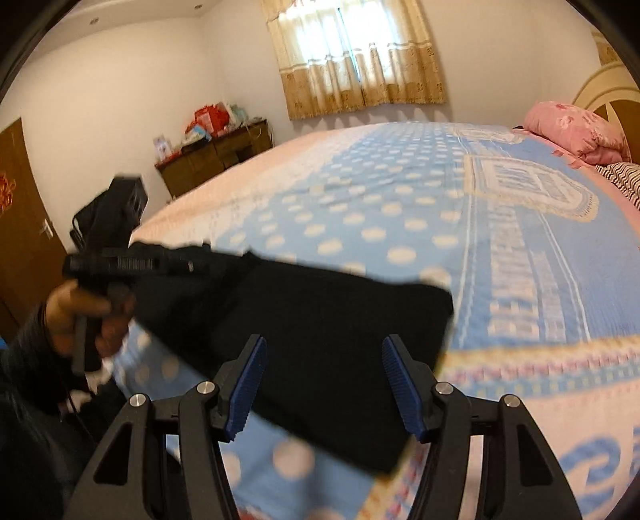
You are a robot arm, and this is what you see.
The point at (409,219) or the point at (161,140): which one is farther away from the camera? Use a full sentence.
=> From the camera's viewpoint, the farther of the point at (409,219) and the point at (161,140) is the point at (161,140).
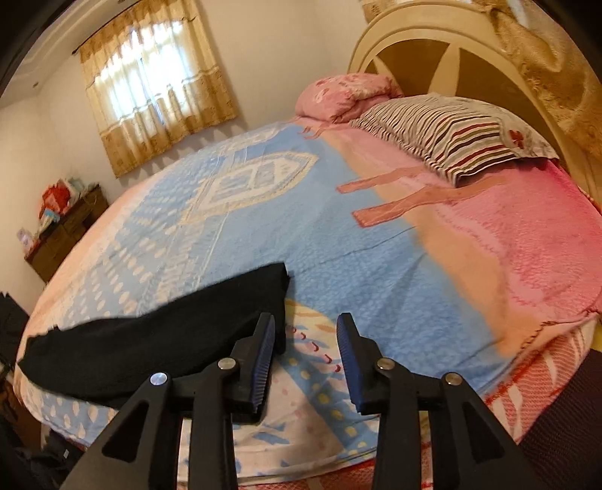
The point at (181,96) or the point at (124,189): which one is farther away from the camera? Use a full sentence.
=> From the camera's viewpoint, the farther of the point at (181,96) and the point at (124,189) is the point at (124,189).
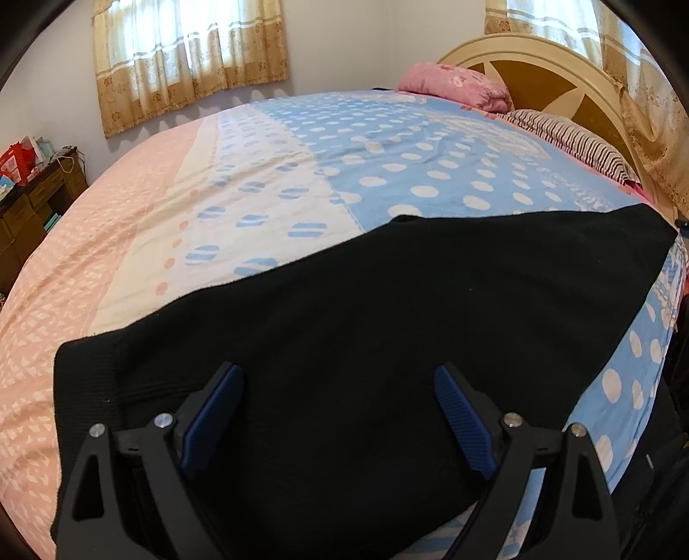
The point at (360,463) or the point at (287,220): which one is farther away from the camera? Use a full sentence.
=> From the camera's viewpoint, the farther of the point at (360,463) and the point at (287,220) is the point at (287,220).
